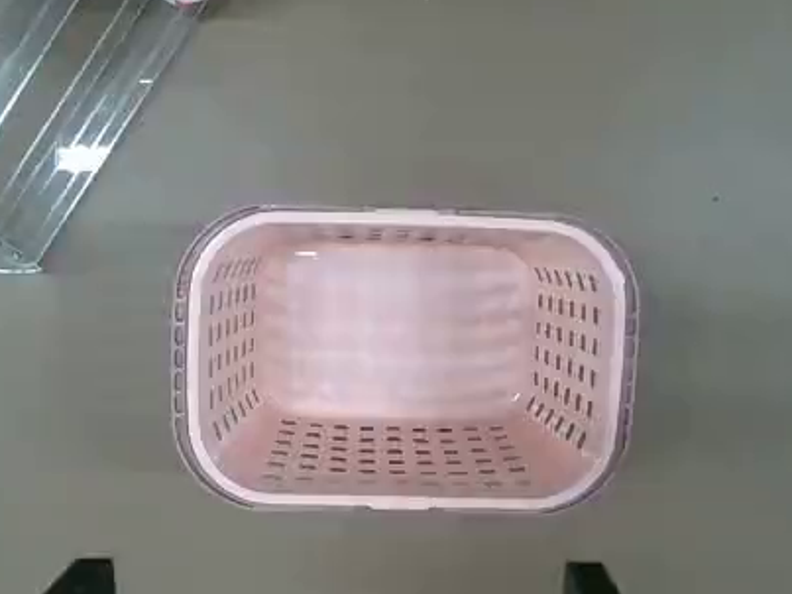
Estimate the camera's range to the pink basket. (in millimetres)
=> Estimated at 491 millimetres.
How much is the width of the pink basket? (in millimetres)
=> Probably around 200 millimetres.
What is the real-world size of the pink basket at its longest? (in millimetres)
=> Estimated 301 millimetres.
